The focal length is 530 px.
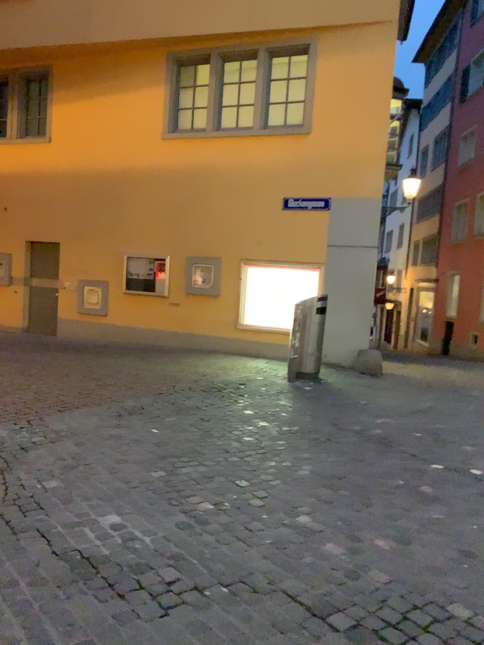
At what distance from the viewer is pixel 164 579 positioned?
2.39 metres

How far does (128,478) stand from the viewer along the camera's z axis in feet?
11.6

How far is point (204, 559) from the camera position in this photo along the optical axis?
2.59 meters

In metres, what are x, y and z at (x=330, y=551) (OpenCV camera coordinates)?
(0.46, 1.21, 2.73)

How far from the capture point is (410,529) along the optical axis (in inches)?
120

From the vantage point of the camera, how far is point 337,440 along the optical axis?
4699 mm

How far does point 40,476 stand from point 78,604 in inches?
57.8

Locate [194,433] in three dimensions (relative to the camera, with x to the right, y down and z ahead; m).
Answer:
(-0.41, 1.04, 4.70)

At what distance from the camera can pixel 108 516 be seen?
2.98 m

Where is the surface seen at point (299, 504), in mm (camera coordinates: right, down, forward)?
(366, 1169, 3307)

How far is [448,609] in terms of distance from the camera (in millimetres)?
2297

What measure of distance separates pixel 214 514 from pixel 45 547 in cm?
94

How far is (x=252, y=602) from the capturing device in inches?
89.4

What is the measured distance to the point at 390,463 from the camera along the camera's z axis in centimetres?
417
